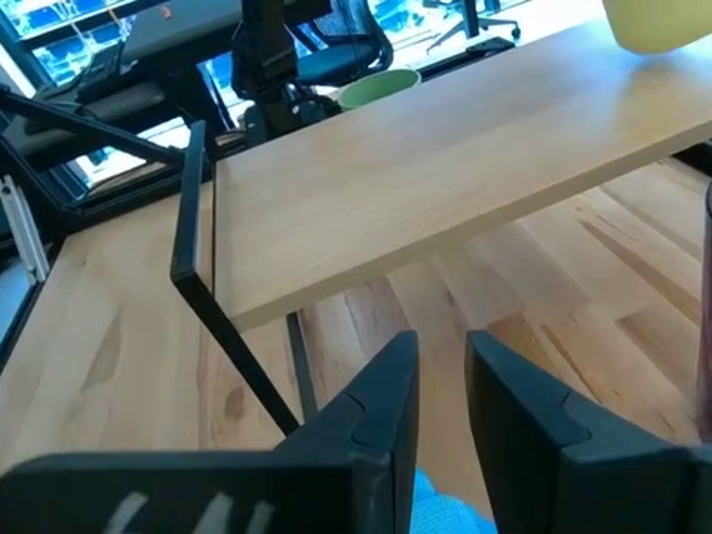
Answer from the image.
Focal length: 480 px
Q: Should you shift left or right to be lined up with the mug @ (671,22)?
A: right
Q: up/down in my cam frame to face the board @ (512,141)
A: up
Q: Should you shift left or right to be lined up with the board @ (512,141)?
A: right
Q: How far must the jaws travel forward to reach the level of the board @ (512,141), in cm? Just the number.
A: 19.6
